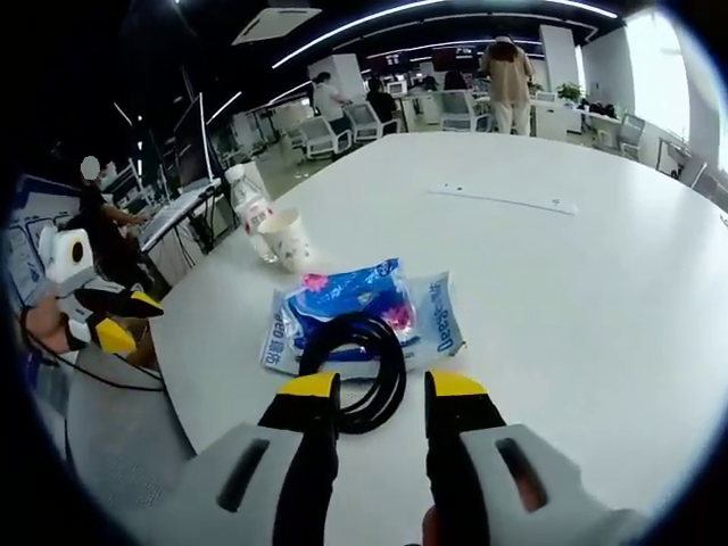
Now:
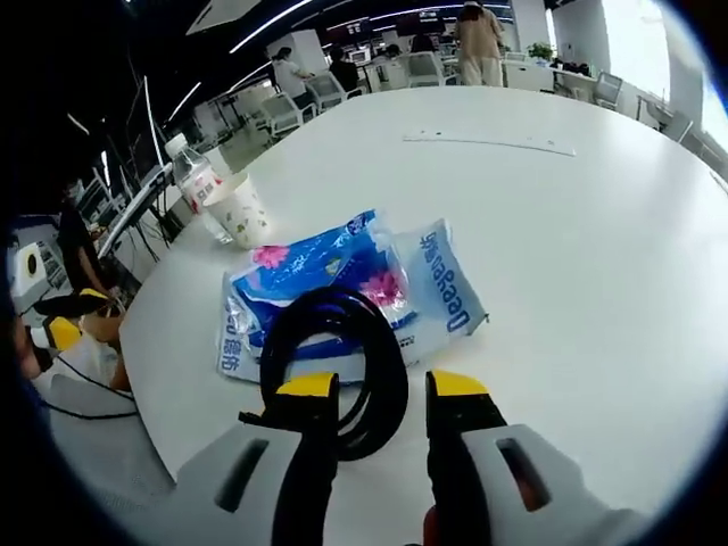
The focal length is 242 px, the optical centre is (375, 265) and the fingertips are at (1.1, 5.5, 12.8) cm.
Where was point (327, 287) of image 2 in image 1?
[358, 312]
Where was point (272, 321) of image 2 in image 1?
[313, 331]
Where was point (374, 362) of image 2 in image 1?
[385, 367]
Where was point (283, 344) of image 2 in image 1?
[319, 349]
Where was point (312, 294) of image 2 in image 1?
[346, 315]
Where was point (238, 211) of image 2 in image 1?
[288, 241]
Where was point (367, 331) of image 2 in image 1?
[383, 345]
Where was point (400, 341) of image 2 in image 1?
[405, 355]
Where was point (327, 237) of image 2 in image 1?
[360, 274]
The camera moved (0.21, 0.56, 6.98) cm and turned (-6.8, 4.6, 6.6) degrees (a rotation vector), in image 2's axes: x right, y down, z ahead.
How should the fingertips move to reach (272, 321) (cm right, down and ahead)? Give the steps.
In image 1: (313, 331)
Lens distortion: too large to triangulate
Estimated depth ≈ 16.1 cm
Right of the camera ≈ -7.5 cm
Down from the camera ≈ 4.0 cm
Offset = (right, down, depth) − fingertips = (-7.5, 4.0, 16.1) − (1.1, 5.5, 12.8) = (-8.6, -1.5, 3.3) cm
Would the fingertips close on that exact spot? no
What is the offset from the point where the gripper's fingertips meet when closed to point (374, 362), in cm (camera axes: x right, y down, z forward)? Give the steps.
In image 1: (385, 367)
Lens distortion: too large to triangulate
Estimated depth ≈ 12.4 cm
Right of the camera ≈ 0.0 cm
Down from the camera ≈ 5.3 cm
Offset = (right, down, depth) − fingertips = (0.0, 5.3, 12.4) − (1.1, 5.5, 12.8) = (-1.1, -0.2, -0.4) cm
Would the fingertips close on that exact spot? yes
